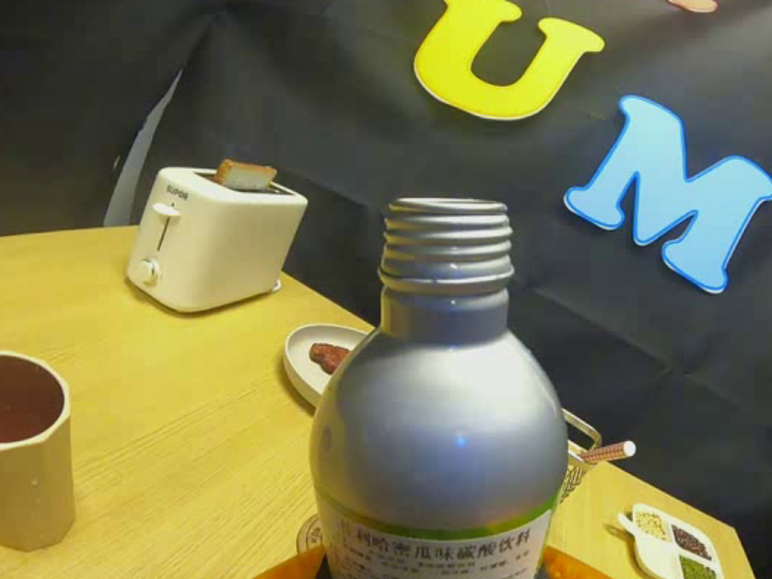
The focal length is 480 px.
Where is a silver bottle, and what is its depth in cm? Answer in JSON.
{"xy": [437, 431], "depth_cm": 8.7}
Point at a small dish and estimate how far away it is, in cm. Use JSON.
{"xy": [312, 352], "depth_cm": 53.6}
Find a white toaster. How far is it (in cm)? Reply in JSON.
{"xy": [213, 235], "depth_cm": 46.7}
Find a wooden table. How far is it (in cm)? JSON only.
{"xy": [163, 475], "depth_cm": 29.5}
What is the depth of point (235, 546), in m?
0.266
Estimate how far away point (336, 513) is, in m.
0.099
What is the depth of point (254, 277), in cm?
60.9
